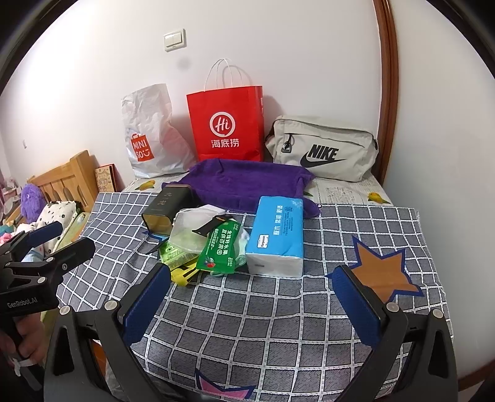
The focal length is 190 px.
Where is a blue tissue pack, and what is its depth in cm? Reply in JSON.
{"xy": [276, 236], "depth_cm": 29.7}
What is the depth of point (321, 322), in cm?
22.1
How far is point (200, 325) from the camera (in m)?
0.239
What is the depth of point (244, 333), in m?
0.223
